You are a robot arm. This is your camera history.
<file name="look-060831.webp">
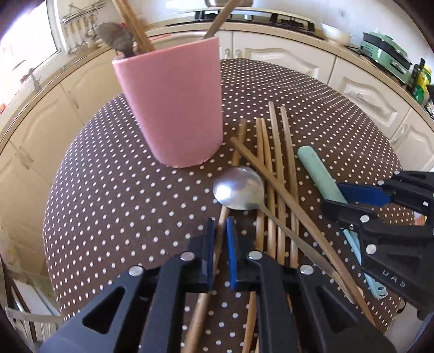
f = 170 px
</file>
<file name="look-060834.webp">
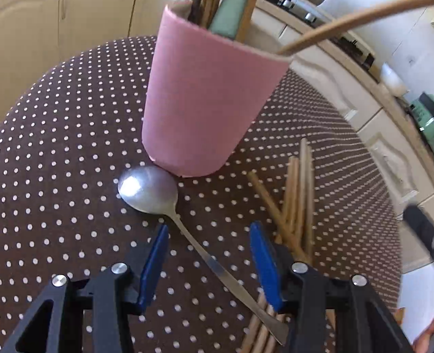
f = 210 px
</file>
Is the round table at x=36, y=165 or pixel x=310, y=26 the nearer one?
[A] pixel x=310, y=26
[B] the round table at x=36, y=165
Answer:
B
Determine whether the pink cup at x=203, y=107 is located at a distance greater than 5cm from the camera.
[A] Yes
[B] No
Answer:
A
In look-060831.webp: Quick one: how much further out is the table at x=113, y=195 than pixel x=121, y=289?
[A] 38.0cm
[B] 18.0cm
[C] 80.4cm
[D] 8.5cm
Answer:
D
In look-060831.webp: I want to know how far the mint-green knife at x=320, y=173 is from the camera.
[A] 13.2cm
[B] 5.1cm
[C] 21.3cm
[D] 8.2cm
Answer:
A
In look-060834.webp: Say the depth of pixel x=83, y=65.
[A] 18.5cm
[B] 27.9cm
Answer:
A
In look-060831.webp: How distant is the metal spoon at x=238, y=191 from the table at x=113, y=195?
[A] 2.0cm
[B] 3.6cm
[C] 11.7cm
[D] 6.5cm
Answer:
C
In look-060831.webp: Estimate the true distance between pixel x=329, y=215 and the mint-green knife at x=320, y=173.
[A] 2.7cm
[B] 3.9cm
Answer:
B
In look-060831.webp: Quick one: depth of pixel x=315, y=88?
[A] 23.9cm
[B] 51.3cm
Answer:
A
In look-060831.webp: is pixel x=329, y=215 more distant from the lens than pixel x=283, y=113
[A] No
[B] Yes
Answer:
A
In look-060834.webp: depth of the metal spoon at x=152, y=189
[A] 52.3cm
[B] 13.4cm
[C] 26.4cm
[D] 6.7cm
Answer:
B
